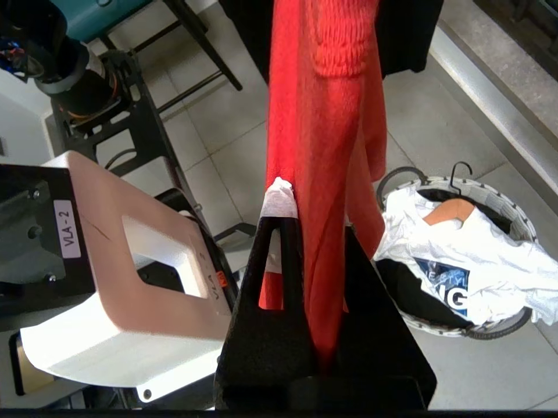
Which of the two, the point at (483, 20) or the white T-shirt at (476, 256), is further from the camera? The point at (483, 20), by depth.
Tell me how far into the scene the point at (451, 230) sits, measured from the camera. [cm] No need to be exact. It's 87 cm away.
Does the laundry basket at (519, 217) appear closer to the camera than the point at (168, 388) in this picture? no
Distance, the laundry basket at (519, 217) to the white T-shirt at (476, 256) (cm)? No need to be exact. It comes to 13 cm.
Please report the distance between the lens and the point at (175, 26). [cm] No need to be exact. I'd estimate 166 cm.
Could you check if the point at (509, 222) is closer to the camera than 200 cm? yes
